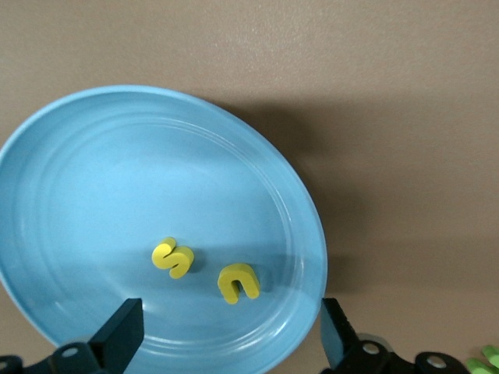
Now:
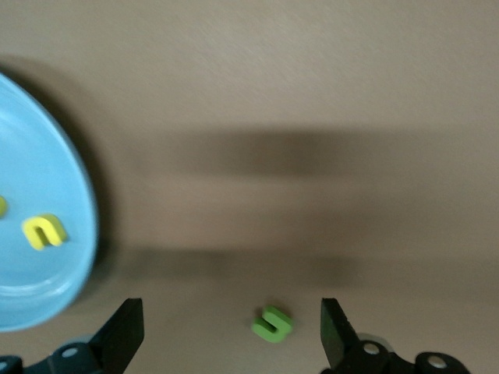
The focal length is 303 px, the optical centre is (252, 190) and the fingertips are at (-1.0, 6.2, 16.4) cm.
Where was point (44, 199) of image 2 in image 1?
[236, 241]
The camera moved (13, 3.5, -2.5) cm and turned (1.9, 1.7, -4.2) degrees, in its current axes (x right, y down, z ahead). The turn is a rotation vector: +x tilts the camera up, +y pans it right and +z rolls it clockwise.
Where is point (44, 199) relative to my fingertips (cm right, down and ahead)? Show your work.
In image 1: (236, 241)
Lens distortion: small
Corrected for the turn = (236, 241) rotated by (-1.9, -1.7, 4.2) degrees = (223, 250)
Disparity in x = 223 - 44 = 179 px
Pixels from centre = 223 - 252 = -29 px
Depth = (focal length * move right - pixels from centre * move ahead) / disparity = (303 * 13 - (-29) * (-2.5)) / 179 = (3939 - 72.5) / 179 = 3866.5 / 179 = 21.6 cm
Right of the camera = (x - centre x) * depth / focal length = (44 - 252) * 21.6 / 303 = -14.8 cm
Down from the camera = (y - centre y) * depth / focal length = (199 - 190) * 21.6 / 303 = 0.6 cm
From the fingertips = (right, down, depth) - fingertips = (-14.8, 0.6, 21.6) - (-1.0, 6.2, 16.4) = (-13.8, -5.6, 5.2) cm
Would closing now pinch that exact spot? no
